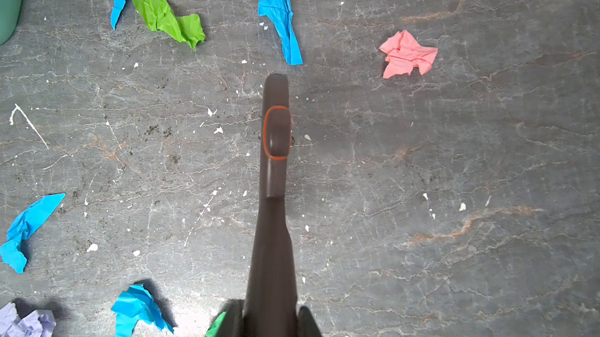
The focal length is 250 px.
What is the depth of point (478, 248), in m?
0.30
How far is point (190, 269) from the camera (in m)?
0.29
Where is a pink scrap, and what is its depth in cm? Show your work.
Position in the image: (408, 55)
Edges: (388, 55), (437, 49)
Size in pixels = sqrt((437 - 388)^2 + (55 - 49)^2) = 49 px
Actual size ≈ 6.3 cm
Distance = focal length * actual size / size in pixels = 250 * 6.3 / 49 = 32.1 cm
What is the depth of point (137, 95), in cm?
31.4
